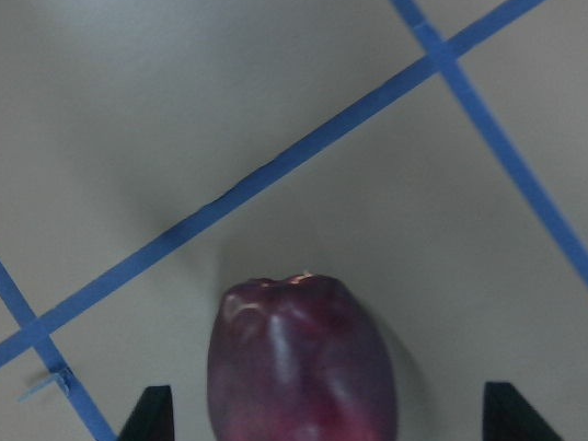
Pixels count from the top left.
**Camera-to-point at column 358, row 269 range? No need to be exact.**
232 millimetres.

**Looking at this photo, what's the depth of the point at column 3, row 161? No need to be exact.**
232 millimetres.

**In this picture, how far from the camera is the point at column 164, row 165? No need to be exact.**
232 millimetres.

